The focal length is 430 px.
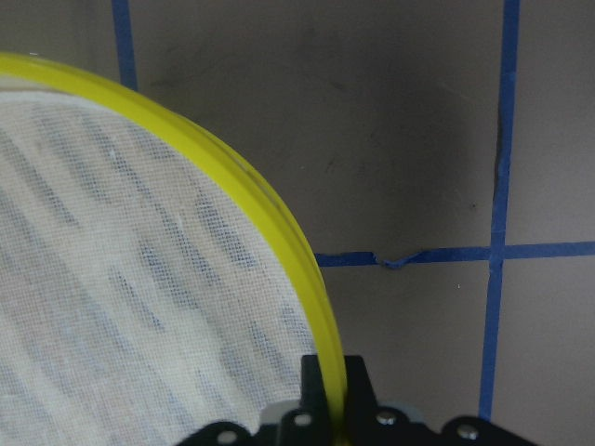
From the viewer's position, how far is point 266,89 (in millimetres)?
271

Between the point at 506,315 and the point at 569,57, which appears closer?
the point at 569,57

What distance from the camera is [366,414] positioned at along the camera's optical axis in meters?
0.12

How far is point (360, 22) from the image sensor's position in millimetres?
264

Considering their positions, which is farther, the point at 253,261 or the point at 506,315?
the point at 506,315

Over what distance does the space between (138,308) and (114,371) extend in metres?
0.03

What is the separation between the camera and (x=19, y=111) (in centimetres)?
14.3

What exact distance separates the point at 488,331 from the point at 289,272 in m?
0.24

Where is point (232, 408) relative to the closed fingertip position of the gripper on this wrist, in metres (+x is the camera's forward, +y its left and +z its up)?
(0.007, 0.037, -0.014)

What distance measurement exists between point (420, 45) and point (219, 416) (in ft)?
0.77

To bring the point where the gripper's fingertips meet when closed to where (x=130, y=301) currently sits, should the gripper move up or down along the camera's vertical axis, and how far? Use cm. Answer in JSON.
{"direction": "up", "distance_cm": 2.8}

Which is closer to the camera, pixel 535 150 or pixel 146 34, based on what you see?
pixel 146 34

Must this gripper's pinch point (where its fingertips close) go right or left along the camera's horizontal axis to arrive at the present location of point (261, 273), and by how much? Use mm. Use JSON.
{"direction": "left", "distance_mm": 25}

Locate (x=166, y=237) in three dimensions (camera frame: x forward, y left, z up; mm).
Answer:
(158, 48, -5)

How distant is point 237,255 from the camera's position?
15.7cm

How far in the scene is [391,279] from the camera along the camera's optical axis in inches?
11.86

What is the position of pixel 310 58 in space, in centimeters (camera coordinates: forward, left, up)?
(26.8, -0.7, 10.2)

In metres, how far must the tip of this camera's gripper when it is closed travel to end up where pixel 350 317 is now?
0.15

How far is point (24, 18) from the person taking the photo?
0.26m

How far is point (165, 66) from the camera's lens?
26.7 cm

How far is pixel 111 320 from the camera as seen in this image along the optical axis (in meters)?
0.16

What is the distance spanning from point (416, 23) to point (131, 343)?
0.24 m

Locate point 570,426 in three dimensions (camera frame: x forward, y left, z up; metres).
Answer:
(0.332, -0.209, -0.158)

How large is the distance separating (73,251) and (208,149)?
0.07 metres

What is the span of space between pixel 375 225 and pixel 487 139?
0.299 feet

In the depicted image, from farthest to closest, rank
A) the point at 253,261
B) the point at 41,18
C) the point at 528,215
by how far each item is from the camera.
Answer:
the point at 528,215 > the point at 41,18 > the point at 253,261

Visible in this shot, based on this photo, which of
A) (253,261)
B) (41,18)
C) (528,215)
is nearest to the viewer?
(253,261)
